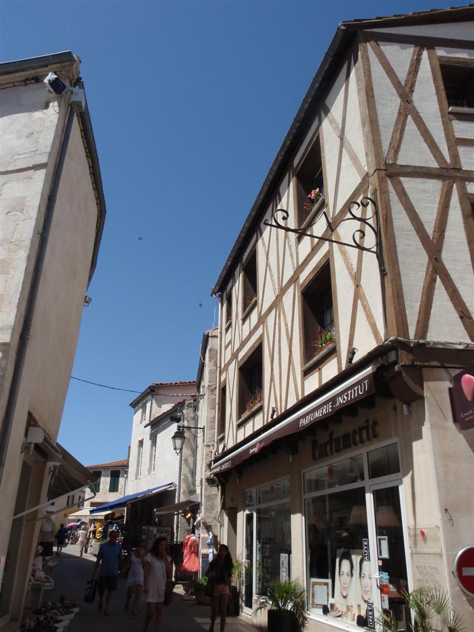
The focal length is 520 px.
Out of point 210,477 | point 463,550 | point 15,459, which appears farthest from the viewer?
point 210,477

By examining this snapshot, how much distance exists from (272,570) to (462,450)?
17.4 ft

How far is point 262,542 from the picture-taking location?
965cm

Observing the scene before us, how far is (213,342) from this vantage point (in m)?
16.1

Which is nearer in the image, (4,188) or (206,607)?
(4,188)

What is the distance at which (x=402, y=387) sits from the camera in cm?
515

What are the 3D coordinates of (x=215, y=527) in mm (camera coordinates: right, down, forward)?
(-564, 5435, 13414)

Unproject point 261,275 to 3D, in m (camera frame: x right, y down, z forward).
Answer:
(0.52, -0.85, 10.95)

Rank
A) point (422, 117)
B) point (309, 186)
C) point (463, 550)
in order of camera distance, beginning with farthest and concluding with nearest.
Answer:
1. point (309, 186)
2. point (422, 117)
3. point (463, 550)

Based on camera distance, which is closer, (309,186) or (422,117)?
(422,117)

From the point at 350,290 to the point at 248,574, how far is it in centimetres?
646

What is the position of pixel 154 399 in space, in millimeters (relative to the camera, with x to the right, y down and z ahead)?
(-4036, 4065, 25453)

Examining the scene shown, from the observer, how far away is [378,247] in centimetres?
599

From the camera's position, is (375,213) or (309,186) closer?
(375,213)

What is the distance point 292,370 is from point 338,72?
466 centimetres

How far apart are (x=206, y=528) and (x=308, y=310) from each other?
7.63m

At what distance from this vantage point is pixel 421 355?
527 centimetres

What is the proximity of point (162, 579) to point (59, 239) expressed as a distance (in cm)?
478

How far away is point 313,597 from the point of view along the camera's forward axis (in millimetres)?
7102

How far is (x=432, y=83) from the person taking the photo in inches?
272

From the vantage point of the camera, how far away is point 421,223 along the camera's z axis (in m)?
6.03

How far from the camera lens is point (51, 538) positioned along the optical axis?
13.2 m

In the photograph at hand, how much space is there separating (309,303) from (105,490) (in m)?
39.9
